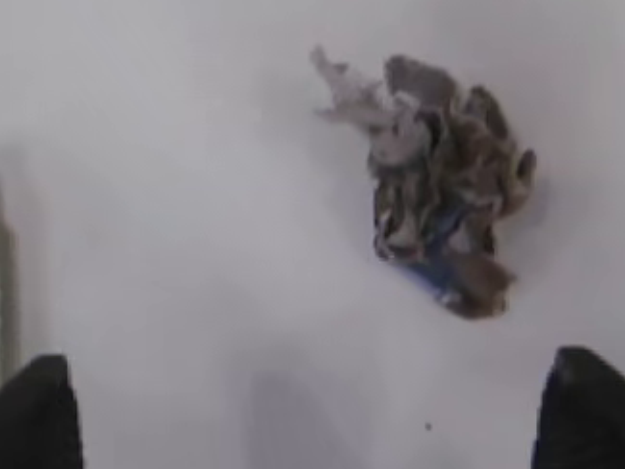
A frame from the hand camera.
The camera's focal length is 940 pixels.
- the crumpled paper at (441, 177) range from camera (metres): 0.158
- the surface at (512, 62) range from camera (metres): 0.172
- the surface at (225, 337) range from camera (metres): 0.183
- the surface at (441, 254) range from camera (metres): 0.165
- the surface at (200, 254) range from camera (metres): 0.181
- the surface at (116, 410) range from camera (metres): 0.186
